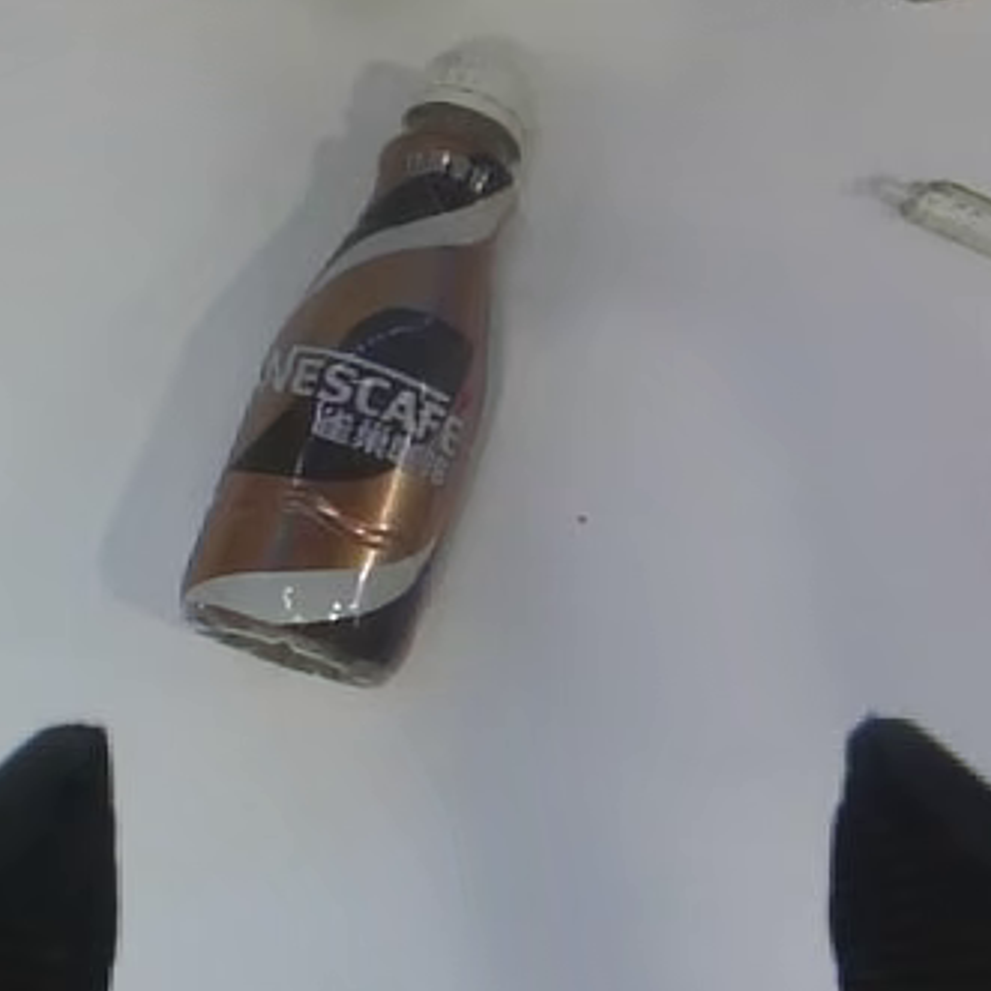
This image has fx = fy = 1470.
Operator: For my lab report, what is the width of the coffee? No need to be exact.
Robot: 2 inches
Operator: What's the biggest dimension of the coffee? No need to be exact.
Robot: 7 inches
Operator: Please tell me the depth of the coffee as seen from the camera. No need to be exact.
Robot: 14 inches
